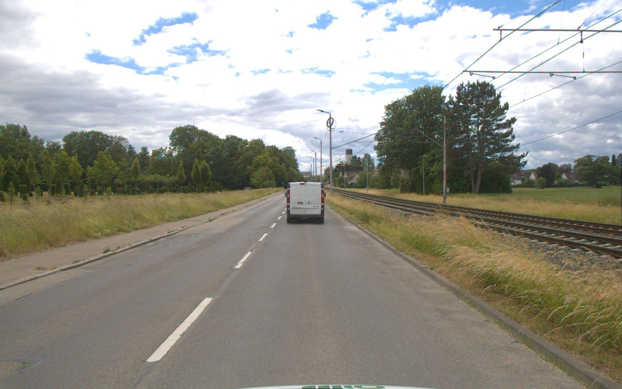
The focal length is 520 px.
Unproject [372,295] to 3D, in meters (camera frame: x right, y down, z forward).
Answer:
(0.87, 1.53, 8.11)

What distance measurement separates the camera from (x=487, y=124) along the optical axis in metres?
73.6

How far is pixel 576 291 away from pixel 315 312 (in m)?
3.18

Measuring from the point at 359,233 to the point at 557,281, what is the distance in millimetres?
14295

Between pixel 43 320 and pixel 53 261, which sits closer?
pixel 43 320

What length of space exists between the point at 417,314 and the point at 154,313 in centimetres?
341

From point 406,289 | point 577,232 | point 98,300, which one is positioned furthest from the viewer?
point 577,232

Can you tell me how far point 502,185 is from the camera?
7952 centimetres

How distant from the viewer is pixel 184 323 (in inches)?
247

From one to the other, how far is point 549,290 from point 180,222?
2326 cm

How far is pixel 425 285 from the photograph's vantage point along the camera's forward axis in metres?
8.86

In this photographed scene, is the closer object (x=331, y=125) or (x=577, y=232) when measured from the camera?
(x=577, y=232)

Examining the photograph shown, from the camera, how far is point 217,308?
7015 mm

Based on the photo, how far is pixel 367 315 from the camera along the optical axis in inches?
266

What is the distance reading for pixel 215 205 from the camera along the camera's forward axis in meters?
43.3

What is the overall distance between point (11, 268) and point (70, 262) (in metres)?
1.34

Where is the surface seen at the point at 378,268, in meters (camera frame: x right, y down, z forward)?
(1.30, 1.53, 10.82)

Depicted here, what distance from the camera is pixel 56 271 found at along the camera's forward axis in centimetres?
1075

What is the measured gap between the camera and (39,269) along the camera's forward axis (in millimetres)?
10998

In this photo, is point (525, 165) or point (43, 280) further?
point (525, 165)

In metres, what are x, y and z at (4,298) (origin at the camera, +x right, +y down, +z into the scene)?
(-4.90, 1.61, 8.22)

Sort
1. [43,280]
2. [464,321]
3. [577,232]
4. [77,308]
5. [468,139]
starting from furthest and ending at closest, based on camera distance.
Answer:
[468,139], [577,232], [43,280], [77,308], [464,321]

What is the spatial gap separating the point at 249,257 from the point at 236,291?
434cm
